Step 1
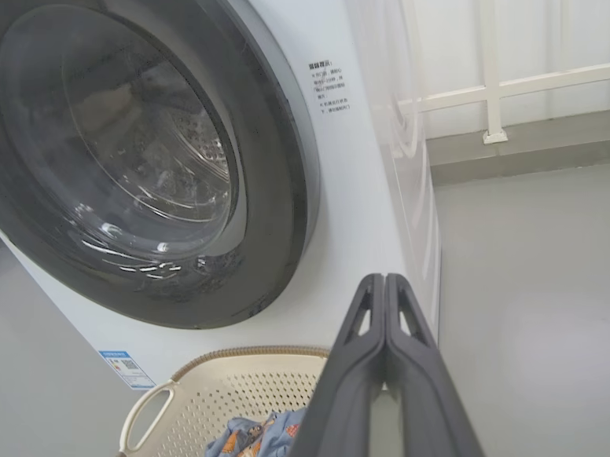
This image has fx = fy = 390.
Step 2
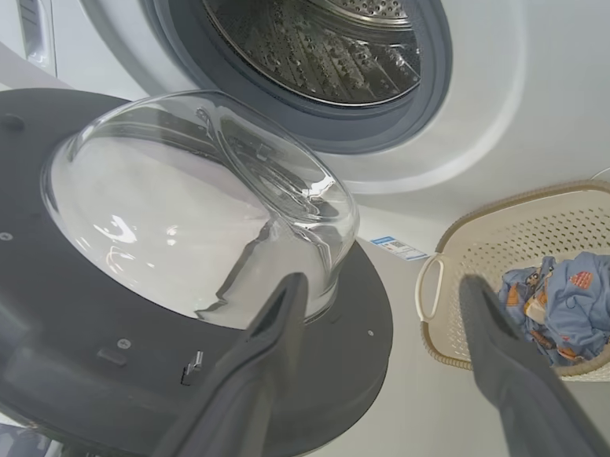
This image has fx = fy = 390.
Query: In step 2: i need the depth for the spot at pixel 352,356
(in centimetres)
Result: ~33.3cm
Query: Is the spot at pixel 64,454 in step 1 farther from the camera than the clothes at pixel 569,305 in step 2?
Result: yes
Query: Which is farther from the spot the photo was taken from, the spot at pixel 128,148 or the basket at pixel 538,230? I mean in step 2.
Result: the basket at pixel 538,230
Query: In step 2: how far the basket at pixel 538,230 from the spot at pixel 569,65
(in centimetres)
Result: ~27.9cm
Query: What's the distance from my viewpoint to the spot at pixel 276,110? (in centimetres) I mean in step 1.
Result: ~34.7cm
